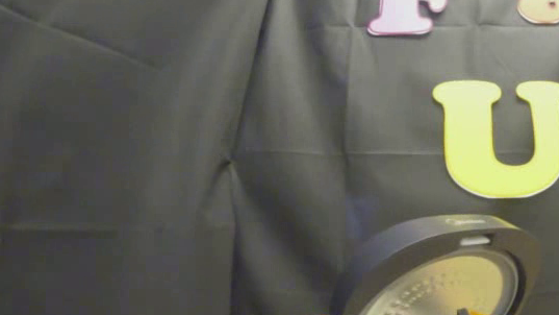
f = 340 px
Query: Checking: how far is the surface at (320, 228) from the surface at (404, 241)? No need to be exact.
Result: ~58 centimeters
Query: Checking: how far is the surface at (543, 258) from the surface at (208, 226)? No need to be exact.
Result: ~85 centimeters
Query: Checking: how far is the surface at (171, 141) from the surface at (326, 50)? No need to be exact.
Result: ~52 centimeters
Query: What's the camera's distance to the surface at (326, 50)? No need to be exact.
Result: ~93 centimeters
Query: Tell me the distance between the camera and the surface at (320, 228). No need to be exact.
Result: ~82 centimeters
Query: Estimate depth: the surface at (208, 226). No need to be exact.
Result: ~84 centimeters
